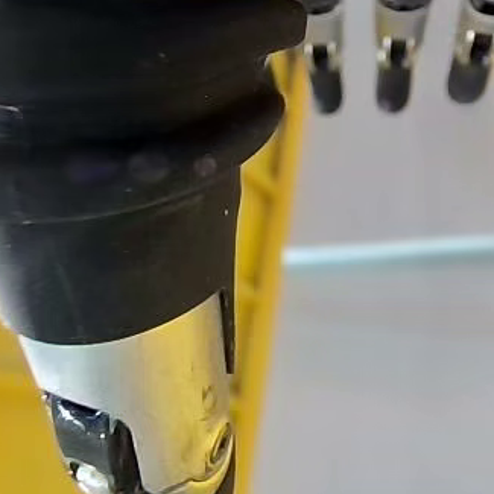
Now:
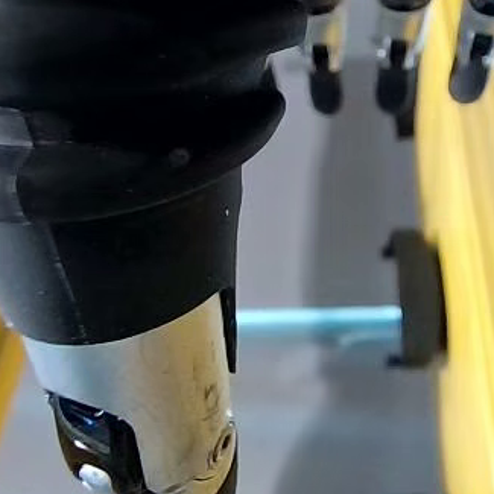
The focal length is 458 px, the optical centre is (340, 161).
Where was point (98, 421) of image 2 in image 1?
on the gripper
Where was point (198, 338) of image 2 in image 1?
on the gripper
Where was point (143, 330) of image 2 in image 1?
on the gripper
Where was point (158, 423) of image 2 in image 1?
on the gripper
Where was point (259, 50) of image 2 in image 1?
on the gripper
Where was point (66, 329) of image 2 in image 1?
on the gripper
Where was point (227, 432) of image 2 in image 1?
on the gripper
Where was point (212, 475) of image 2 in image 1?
on the gripper
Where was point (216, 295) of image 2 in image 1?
on the gripper
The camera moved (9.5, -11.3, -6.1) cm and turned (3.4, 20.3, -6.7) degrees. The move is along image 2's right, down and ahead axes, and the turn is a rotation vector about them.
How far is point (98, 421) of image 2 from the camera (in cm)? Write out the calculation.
Match in image 1: it moves with the camera, so can't triangulate
Depth ≈ 8.3 cm
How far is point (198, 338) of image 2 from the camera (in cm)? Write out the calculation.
Match in image 1: it moves with the camera, so can't triangulate
Depth ≈ 8.3 cm
